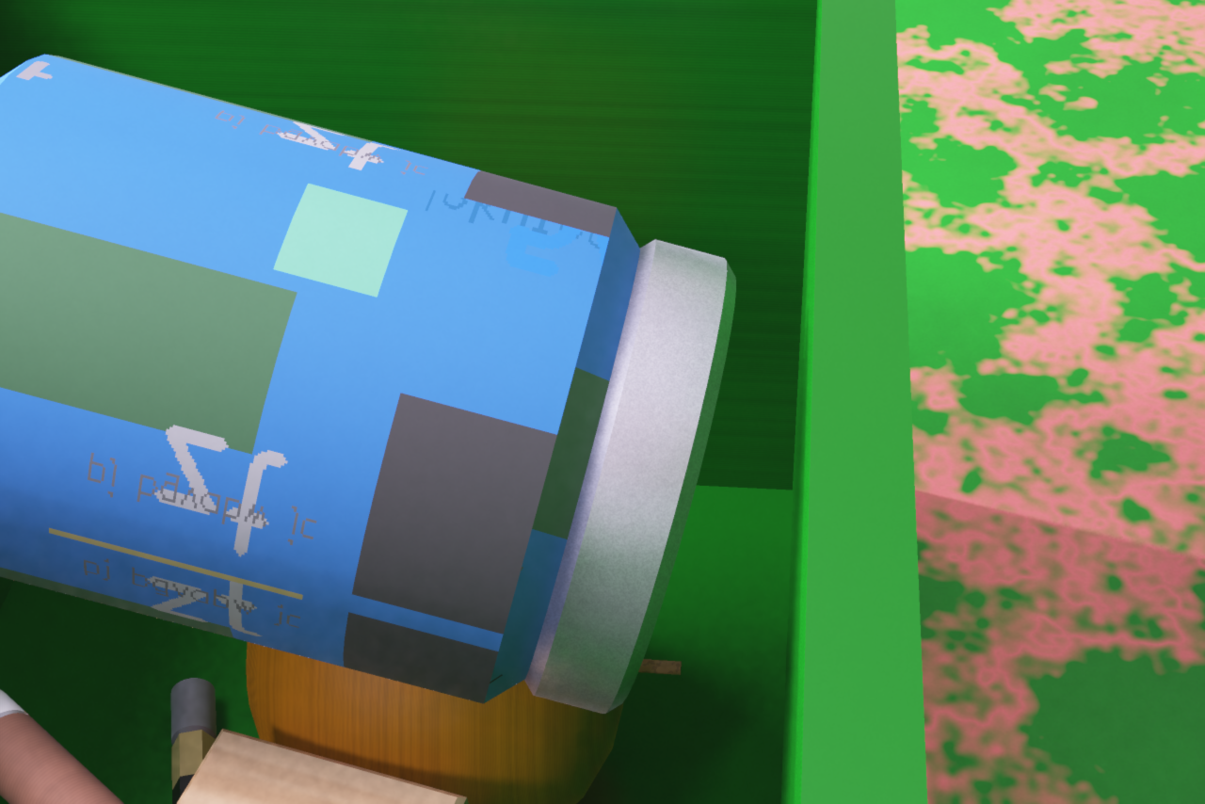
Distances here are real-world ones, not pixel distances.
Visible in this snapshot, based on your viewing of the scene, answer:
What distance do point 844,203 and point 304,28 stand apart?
17.1 cm

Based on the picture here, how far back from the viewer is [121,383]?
23.0cm

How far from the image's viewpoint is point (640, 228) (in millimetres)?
377

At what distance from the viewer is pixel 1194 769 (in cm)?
35.9

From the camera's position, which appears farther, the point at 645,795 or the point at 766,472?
the point at 766,472

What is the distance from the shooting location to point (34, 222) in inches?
9.14

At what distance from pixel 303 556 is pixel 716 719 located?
15.4 centimetres

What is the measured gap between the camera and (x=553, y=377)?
0.233m

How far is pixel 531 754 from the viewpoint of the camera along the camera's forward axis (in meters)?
0.303

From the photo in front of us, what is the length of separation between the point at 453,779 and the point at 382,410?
94mm

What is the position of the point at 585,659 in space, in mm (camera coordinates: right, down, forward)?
(-2, 36, 246)

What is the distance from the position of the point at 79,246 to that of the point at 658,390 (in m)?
0.079

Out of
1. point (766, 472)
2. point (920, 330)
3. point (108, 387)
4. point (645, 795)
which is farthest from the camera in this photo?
point (920, 330)

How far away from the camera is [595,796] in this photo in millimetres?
355

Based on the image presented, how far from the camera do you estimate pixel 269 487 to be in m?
0.233

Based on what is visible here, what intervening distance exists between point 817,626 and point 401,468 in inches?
3.25

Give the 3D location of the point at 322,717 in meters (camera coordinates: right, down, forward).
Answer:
(-0.048, 0.054, 0.301)

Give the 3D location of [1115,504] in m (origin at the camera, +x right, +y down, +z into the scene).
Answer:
(0.122, 0.024, 0.418)

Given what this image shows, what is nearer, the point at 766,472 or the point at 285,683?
the point at 285,683

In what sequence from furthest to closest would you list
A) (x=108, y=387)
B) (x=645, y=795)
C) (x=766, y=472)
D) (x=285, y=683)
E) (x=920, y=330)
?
(x=920, y=330) → (x=766, y=472) → (x=645, y=795) → (x=285, y=683) → (x=108, y=387)

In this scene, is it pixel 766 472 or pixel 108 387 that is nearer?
pixel 108 387

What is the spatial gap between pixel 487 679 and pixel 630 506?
35 millimetres

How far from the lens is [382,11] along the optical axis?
34.9cm
